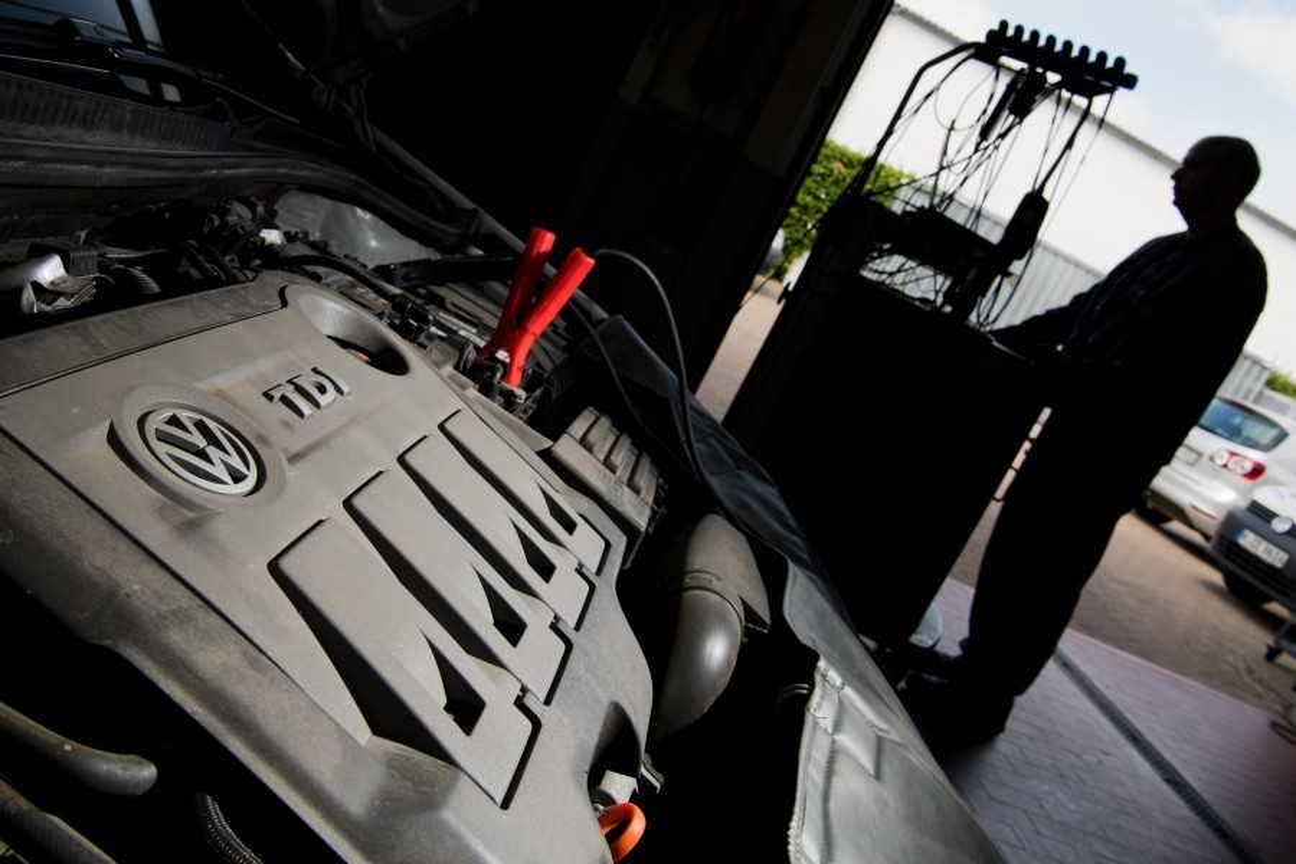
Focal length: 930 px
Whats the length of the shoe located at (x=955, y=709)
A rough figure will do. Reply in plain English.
The length of the shoe located at (x=955, y=709) is about 0.3 m.
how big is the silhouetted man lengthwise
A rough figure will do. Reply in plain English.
The maximum extent of the silhouetted man is roughly 1.5 m.
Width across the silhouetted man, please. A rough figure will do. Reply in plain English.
The physical width of the silhouetted man comes out to 0.5 m.
